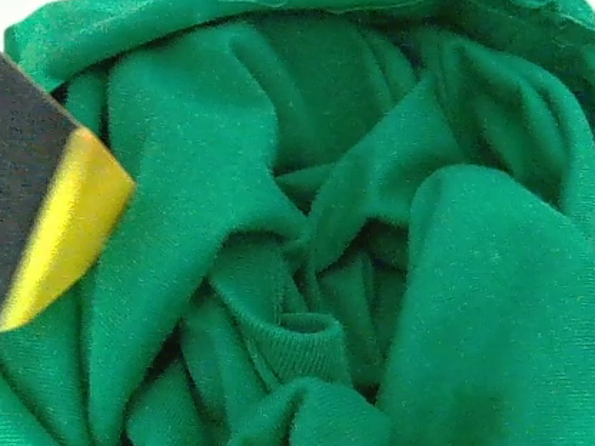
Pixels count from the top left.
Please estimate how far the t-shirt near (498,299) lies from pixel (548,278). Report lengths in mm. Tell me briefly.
Roughly 10 mm.
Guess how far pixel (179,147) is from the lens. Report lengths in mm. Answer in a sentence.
It's 114 mm away.
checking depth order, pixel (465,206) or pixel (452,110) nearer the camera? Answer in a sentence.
I'd say pixel (465,206).
